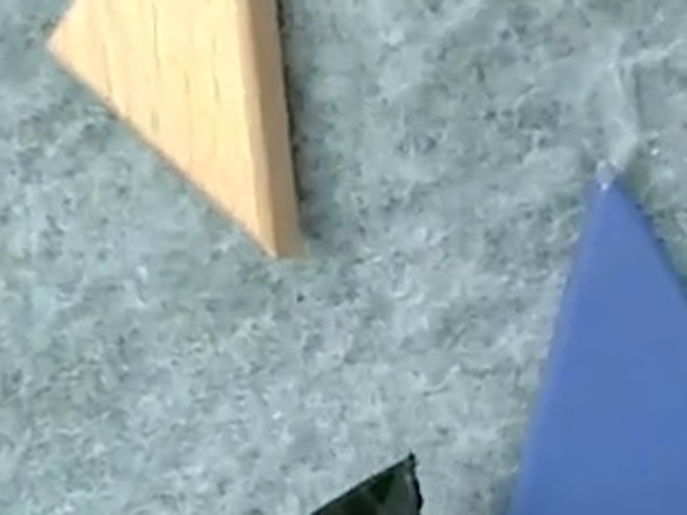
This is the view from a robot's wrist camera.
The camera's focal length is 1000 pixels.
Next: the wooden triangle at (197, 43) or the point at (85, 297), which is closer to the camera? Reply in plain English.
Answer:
For the wooden triangle at (197, 43) versus the point at (85, 297), closer to the camera is the wooden triangle at (197, 43).
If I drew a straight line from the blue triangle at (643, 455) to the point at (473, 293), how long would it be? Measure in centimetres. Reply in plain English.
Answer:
The direct distance between the blue triangle at (643, 455) and the point at (473, 293) works out to 3 cm.
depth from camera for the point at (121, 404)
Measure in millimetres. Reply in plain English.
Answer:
The camera sees the point at (121, 404) at a depth of 134 mm.
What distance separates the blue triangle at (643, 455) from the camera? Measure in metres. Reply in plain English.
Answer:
The range from the camera to the blue triangle at (643, 455) is 0.11 m.
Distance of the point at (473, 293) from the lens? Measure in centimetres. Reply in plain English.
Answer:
The point at (473, 293) lies at roughly 12 cm from the camera.
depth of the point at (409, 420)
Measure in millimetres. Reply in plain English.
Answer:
In this image, the depth of the point at (409, 420) is roughly 124 mm.
